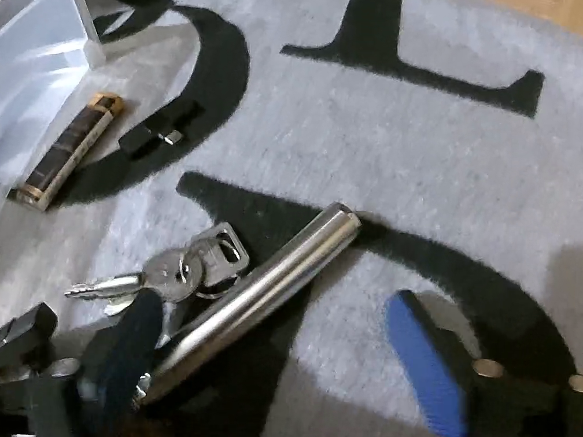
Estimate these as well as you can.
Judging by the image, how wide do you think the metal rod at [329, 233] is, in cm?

1.4 centimetres

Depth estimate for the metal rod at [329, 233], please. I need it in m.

0.126 metres

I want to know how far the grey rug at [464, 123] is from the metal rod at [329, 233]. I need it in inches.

4.1 inches

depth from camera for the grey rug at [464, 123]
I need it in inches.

6.5 inches

